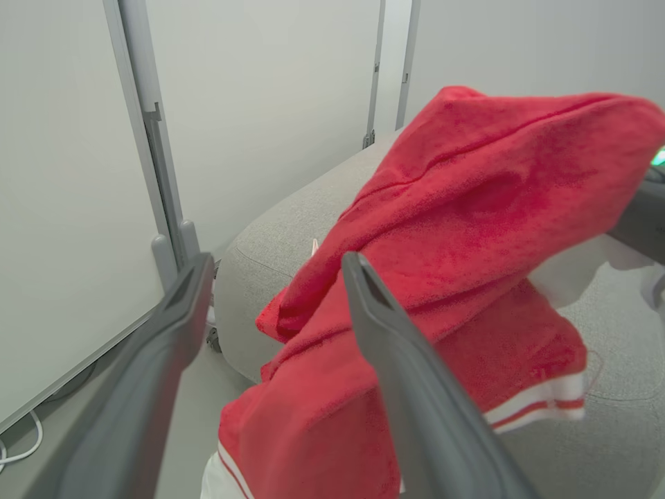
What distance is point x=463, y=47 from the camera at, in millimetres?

Point x=463, y=47 sits about 1257 millimetres away.

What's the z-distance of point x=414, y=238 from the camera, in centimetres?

That's 12.3 centimetres.

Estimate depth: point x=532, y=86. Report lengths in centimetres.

Its depth is about 120.0 centimetres.

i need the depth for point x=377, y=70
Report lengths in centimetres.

Somewhere near 142.2 centimetres.

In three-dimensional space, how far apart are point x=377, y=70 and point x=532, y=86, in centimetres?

Estimated: 56.7 centimetres.

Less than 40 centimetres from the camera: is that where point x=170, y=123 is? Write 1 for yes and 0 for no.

0

